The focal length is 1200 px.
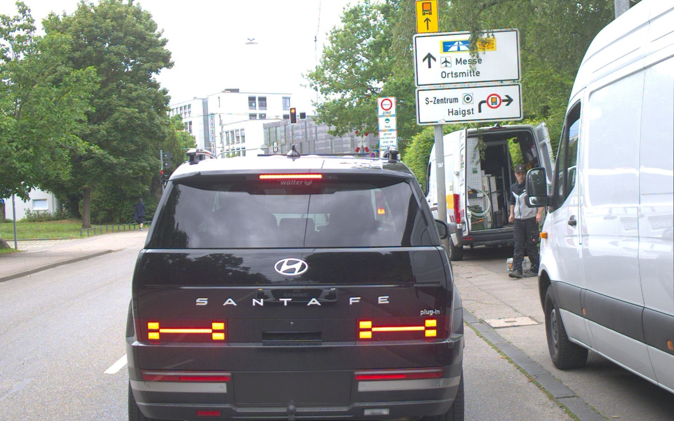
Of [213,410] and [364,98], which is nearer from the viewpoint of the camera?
[213,410]

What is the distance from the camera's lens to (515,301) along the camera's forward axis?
614 inches

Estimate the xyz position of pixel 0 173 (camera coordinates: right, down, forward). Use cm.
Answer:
(-954, -94, 3432)

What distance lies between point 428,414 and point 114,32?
54.7m

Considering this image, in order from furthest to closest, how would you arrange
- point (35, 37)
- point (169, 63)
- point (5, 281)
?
point (169, 63), point (35, 37), point (5, 281)

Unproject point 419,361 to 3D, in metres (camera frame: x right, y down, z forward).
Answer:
(0.43, 0.77, 6.03)

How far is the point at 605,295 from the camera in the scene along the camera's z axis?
7996 mm

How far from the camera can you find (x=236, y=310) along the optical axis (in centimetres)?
597

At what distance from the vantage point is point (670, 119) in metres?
6.38

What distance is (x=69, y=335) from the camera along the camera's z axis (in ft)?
42.9

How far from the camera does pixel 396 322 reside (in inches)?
237

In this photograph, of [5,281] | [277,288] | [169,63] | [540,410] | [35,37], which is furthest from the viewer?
[169,63]

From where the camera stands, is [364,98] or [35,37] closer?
[35,37]

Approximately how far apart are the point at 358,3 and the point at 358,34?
2.03 meters

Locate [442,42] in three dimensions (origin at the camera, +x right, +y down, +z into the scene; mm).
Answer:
(2057, -3095, 22911)

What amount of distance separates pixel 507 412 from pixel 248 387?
2.91 meters

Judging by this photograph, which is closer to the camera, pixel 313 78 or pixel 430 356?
pixel 430 356

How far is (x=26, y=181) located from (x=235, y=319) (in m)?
30.9

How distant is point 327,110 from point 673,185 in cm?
5834

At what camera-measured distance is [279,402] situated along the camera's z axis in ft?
19.5

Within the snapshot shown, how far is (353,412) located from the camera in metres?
6.00

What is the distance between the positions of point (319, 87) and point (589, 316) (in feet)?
181

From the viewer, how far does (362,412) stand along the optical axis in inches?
234
